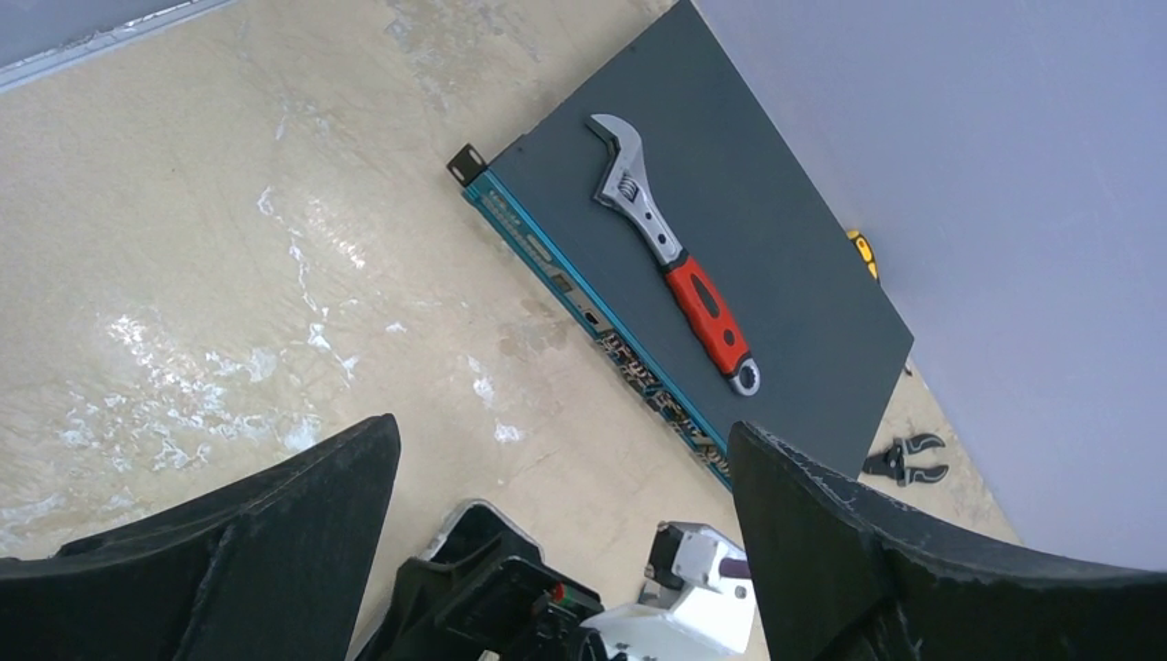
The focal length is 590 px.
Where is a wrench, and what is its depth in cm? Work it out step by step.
Pixel: (621, 193)
Edge pixels: (591, 116), (731, 386)
Apparent span = sqrt((731 - 591)**2 + (386 - 116)**2) = 304 px
Physical span ~ 24.0 cm
Depth = focal length * physical span / apparent span = 590 * 24.0 / 304 = 46.6 cm
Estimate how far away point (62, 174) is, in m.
0.31
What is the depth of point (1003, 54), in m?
0.49
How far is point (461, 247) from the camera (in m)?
0.42
